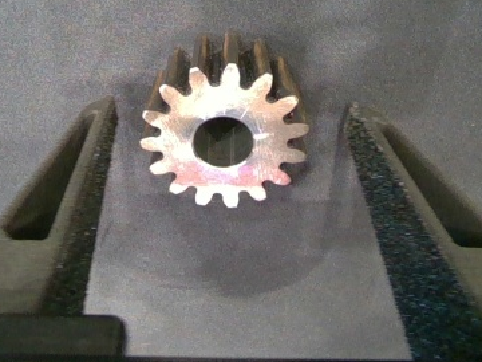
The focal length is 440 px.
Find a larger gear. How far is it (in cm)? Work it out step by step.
Position in the image: (214, 154)
Edge pixels: (143, 112), (309, 127)
Apparent span = sqrt((309 - 143)**2 + (127 - 112)**2) = 167 px
True span ~ 3.9 cm
Depth = focal length * true span / apparent span = 440 * 3.9 / 167 = 10.3 cm
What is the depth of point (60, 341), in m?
0.061
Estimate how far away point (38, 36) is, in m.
0.123
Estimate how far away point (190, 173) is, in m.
0.111
